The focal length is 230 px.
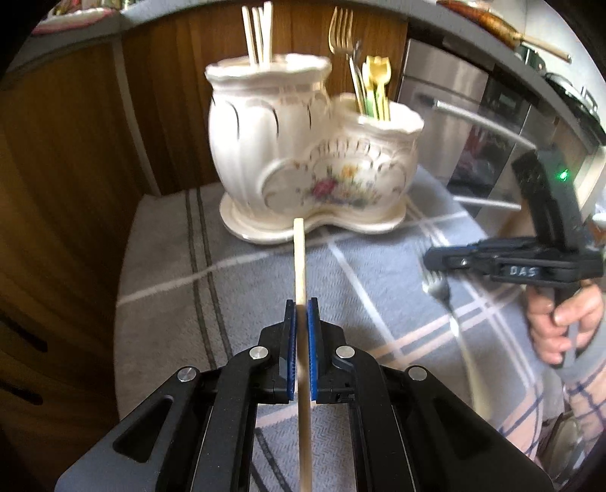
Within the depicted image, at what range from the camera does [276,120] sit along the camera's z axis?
0.388ft

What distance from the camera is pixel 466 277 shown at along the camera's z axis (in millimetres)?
199

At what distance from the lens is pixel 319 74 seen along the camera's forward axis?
0.357 ft

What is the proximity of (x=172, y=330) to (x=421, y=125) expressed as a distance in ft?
0.821

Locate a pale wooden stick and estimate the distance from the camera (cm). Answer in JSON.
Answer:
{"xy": [299, 260], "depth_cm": 13.9}

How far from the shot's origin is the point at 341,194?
178 millimetres

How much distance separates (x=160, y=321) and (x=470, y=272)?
302 millimetres

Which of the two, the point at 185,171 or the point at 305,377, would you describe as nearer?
the point at 305,377

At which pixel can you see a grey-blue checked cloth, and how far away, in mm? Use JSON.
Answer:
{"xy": [246, 284], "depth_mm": 186}

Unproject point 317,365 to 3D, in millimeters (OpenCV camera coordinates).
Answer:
(5, 39, 72)

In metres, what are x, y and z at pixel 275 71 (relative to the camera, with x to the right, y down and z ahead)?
(-0.015, -0.094, 0.096)

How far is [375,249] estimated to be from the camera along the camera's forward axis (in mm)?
218

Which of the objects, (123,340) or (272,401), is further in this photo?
(123,340)

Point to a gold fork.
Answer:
(341, 34)

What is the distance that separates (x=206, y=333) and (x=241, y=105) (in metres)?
0.157

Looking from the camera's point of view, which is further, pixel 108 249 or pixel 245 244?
pixel 108 249

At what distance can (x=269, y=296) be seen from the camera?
18.1 cm

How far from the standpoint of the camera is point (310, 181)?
15.9 cm

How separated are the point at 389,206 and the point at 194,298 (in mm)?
182

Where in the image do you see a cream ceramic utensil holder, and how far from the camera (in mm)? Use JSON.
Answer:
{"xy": [303, 151], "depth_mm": 136}

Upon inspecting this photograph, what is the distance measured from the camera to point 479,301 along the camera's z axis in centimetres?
18.1
